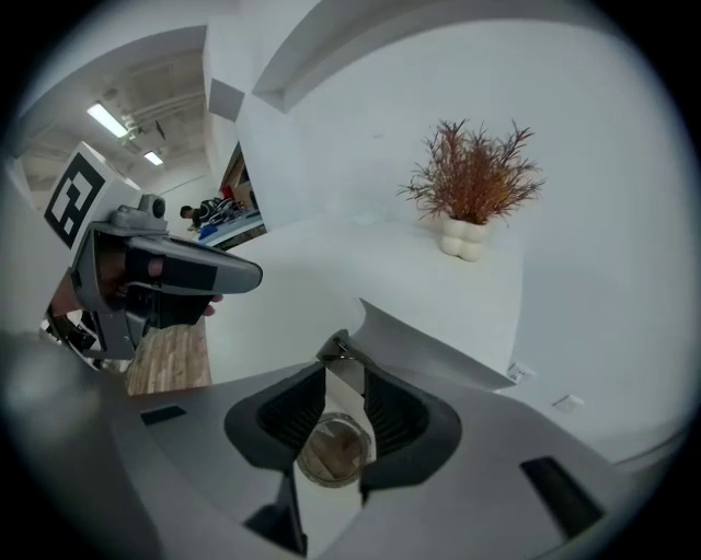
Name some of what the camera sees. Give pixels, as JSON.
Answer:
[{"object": "small round disc", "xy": [332, 450]}]

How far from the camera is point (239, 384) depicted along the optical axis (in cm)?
16.0

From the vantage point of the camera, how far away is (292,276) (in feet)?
1.14

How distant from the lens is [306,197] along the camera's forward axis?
867 millimetres

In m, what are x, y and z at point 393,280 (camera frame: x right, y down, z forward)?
(0.079, -0.002, 0.286)

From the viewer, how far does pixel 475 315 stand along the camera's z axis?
0.20 metres

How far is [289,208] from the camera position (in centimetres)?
86.7

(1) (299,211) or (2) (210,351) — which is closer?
(2) (210,351)

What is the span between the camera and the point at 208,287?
3.99 inches

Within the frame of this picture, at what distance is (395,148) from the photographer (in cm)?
39.0

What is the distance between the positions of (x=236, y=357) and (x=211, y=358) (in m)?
0.05

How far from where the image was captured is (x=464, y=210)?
10.13 inches

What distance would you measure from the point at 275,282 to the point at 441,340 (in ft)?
1.05

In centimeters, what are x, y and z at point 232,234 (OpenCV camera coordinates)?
(-86.5, -35.1, 105.6)

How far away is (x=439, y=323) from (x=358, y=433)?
0.532 ft

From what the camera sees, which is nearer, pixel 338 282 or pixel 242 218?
pixel 338 282

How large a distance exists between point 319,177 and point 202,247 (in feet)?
2.48
